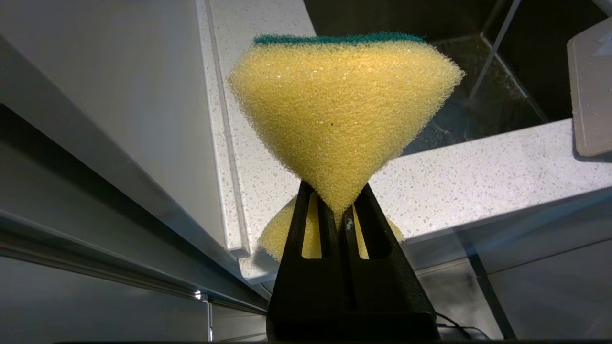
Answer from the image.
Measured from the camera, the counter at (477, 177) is 0.370 m away.
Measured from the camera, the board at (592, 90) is 0.398 m away.
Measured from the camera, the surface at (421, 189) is 0.363 m away.
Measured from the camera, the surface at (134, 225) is 0.209 m away.
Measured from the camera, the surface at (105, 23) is 0.141 m away.
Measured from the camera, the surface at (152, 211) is 0.180 m away.
